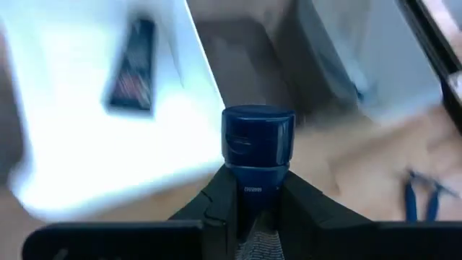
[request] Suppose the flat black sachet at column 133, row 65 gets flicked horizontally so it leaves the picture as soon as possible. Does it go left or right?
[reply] Left.
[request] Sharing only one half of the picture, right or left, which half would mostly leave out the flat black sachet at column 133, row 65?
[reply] Right.
